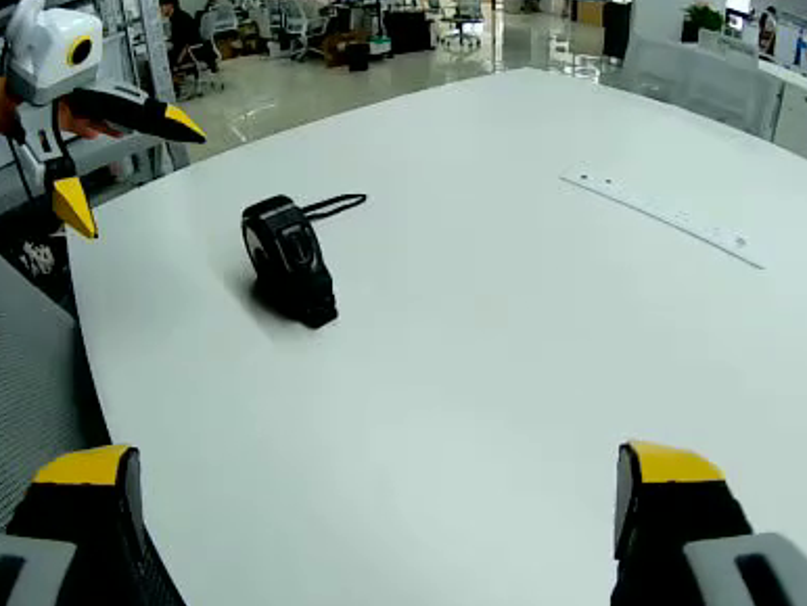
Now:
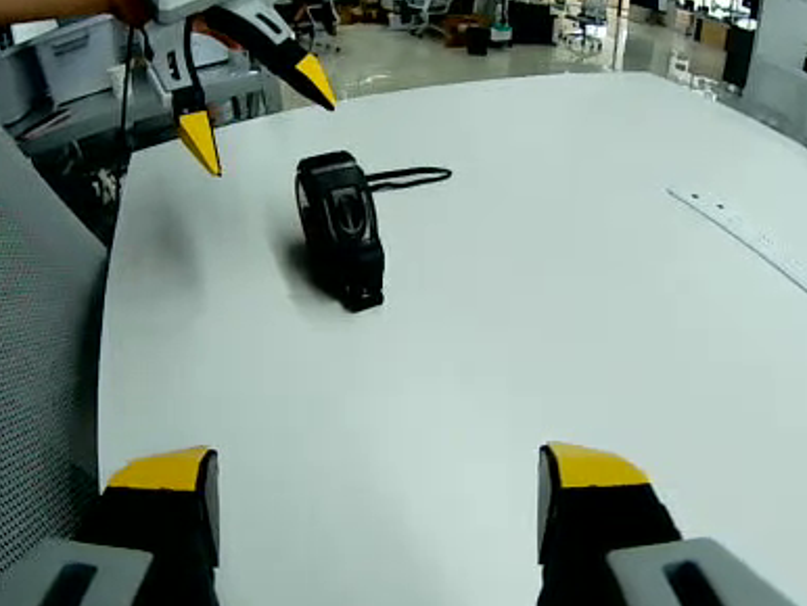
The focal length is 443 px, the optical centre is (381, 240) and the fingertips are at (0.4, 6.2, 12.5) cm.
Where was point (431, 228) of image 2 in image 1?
[363, 248]
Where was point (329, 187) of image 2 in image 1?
[278, 228]
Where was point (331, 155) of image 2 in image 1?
[271, 200]
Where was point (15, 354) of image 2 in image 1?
[25, 429]
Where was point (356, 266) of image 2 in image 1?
[310, 290]
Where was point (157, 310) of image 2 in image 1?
[142, 360]
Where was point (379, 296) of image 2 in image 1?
[334, 311]
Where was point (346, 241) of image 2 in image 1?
[299, 271]
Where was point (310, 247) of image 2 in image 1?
[261, 280]
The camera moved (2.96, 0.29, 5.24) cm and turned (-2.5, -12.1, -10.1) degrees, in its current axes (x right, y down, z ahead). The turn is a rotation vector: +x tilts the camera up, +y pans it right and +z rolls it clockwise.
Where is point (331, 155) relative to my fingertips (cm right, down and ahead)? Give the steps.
Same point in image 1: (271, 200)
Lens distortion: small
Without the rotation = (271, 200) rotated by (2.5, 12.1, 10.1) degrees = (376, 172)
Shift in x = 376 - 331 = 45 px
Pixels from centre = 376 - 381 = -5 px
Depth = (focal length * move right - pixels from centre * move ahead) / shift = (443 * 2.96 - (-5) * 5.24) / 45 = (1311.28 - (-26.2)) / 45 = 1337.48 / 45 = 29.7 cm
Right of the camera = (x - centre x) * depth / focal length = (331 - 381) * 29.7 / 443 = -3.4 cm
Down from the camera = (y - centre y) * depth / focal length = (155 - 240) * 29.7 / 443 = -5.7 cm
Offset = (right, down, depth) - fingertips = (-3.4, -5.7, 29.7) - (0.4, 6.2, 12.5) = (-3.8, -11.9, 17.2) cm
Between the fingers? no
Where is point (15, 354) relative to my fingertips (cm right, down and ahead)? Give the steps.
Same point in image 1: (25, 429)
Lens distortion: large, but it mostly cancels out here
Without the rotation = (25, 429) rotated by (2.5, 12.1, 10.1) degrees = (141, 335)
Shift in x = 141 - 15 = 126 px
Pixels from centre = 141 - 381 = -240 px
Depth = (focal length * move right - pixels from centre * move ahead) / shift = (443 * 2.96 - (-240) * 5.24) / 126 = (1311.28 - (-1257.6)) / 126 = 2568.88 / 126 = 20.4 cm
Right of the camera: about -23.3 cm
Down from the camera: about 7.3 cm
Offset = (right, down, depth) - fingertips = (-23.3, 7.3, 20.4) - (0.4, 6.2, 12.5) = (-23.7, 1.1, 7.9) cm
Between the fingers? no
